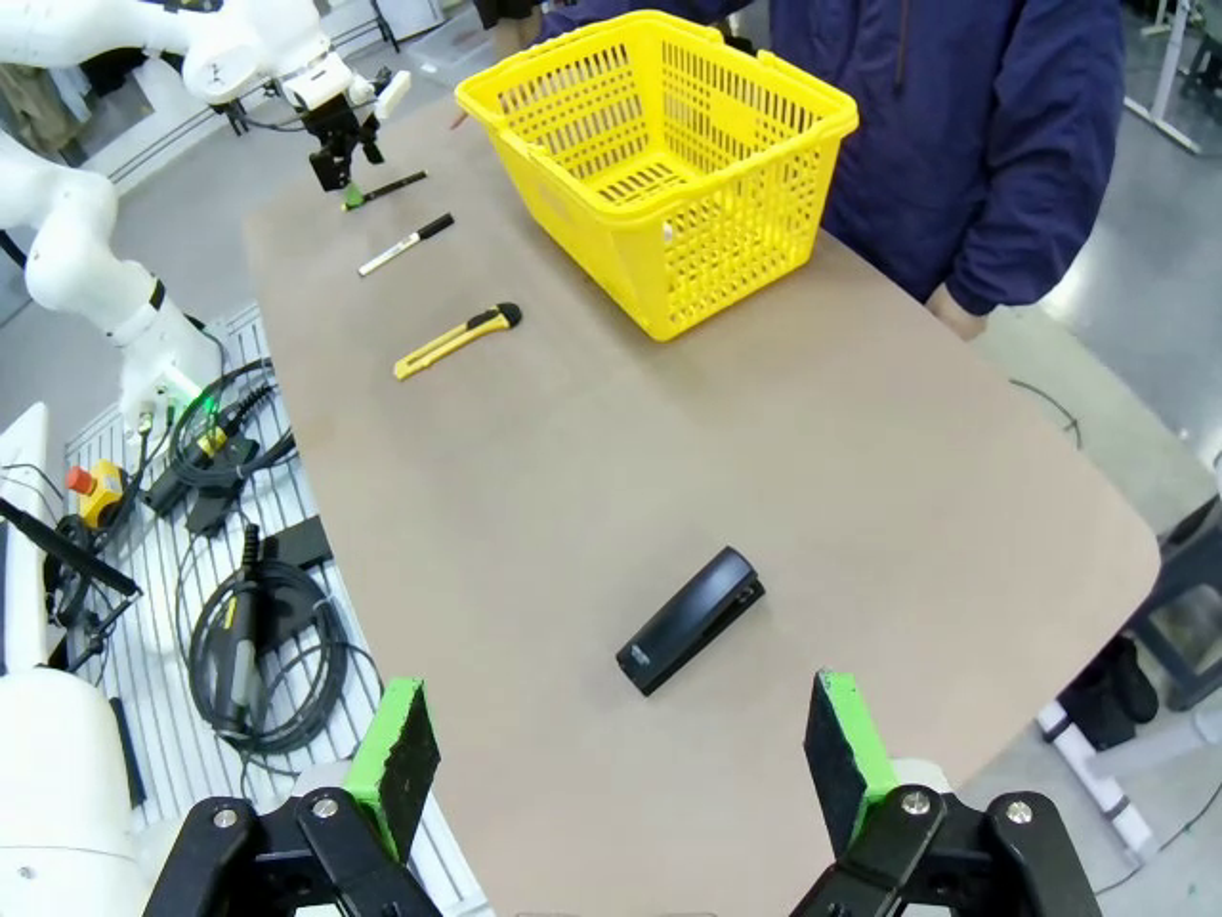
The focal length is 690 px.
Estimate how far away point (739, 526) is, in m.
0.54
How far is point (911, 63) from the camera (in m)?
0.59
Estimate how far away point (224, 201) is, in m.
2.85
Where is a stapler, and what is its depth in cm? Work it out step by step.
Position in the image: (692, 616)
Edge pixels: (626, 677), (751, 564)
Span in the image = √((751 - 626)² + (677 - 564)²) = 169 px
Actual span ≈ 11.5 cm
Depth = focal length · actual span / span in the image = 690 · 11.5 / 169 = 47.0 cm
